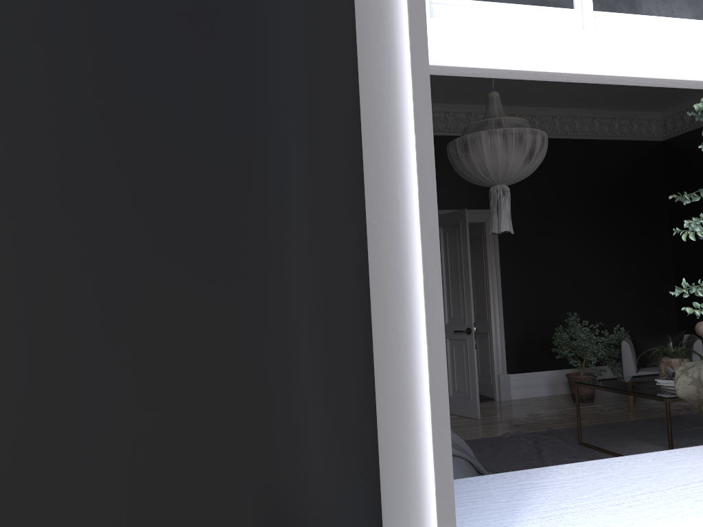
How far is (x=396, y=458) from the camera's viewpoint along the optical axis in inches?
41.7

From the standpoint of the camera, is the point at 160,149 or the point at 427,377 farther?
the point at 160,149

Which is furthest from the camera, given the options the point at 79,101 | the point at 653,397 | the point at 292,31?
the point at 653,397

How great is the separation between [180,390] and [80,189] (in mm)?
388

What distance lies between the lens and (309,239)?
3.76ft

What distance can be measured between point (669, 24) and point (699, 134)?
8.07m

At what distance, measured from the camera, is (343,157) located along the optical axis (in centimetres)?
117

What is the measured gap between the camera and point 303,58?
1.17m

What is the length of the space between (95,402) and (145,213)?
0.34 m

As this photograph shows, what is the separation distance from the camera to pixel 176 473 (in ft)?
3.48

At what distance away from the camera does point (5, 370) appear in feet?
3.28

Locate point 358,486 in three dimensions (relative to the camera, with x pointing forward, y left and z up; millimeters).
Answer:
(1143, -12, -396)

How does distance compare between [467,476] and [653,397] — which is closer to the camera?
[467,476]

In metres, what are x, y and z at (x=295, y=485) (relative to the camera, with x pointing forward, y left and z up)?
(1.11, 0.10, -0.38)

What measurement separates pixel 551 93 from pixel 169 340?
767 cm

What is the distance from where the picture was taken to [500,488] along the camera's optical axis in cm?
141

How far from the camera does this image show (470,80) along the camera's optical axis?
7138 millimetres

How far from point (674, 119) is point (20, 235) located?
9.48 metres

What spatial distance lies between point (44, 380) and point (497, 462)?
453 centimetres

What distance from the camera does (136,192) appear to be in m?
1.07

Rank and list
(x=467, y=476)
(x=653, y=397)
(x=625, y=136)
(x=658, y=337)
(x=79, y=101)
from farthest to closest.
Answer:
(x=625, y=136) > (x=658, y=337) > (x=653, y=397) > (x=467, y=476) > (x=79, y=101)

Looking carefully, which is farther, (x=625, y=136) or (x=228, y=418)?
(x=625, y=136)

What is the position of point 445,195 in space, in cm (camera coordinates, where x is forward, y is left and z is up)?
(799, -123, 106)
